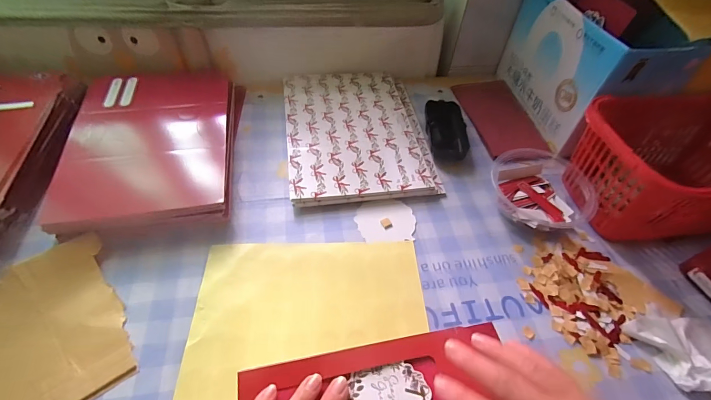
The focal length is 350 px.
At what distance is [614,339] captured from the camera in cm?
33.1

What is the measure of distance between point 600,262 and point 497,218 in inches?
4.55

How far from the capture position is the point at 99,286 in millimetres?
333

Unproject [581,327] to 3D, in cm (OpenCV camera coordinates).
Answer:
(21.8, 12.3, 33.4)

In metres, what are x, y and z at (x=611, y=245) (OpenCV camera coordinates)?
(0.297, 0.053, 0.402)

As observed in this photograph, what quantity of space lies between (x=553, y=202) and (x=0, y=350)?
0.565 metres

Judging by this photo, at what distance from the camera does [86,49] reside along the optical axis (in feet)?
1.641

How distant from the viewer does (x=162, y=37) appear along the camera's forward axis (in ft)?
1.652

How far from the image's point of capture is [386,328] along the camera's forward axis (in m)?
0.327

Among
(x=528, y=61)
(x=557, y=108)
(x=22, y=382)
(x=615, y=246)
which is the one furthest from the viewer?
(x=528, y=61)

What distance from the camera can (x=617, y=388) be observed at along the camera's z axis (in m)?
0.304

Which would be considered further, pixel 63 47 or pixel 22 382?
pixel 63 47

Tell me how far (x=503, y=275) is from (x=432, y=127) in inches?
8.53

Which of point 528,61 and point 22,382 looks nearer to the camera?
point 22,382

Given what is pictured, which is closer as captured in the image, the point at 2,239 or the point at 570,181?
the point at 2,239

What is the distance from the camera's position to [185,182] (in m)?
0.467

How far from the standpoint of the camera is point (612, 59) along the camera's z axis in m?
0.382

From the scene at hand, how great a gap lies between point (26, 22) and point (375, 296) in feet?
1.922

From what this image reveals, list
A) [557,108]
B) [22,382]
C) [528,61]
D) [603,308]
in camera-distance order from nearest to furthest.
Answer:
1. [22,382]
2. [603,308]
3. [557,108]
4. [528,61]

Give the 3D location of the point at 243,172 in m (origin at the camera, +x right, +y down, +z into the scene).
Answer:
(-0.143, -0.035, 0.444)

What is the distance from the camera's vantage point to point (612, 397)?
0.298 meters

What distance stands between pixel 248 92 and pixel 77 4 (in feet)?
0.813

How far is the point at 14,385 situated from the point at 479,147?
54.6 cm
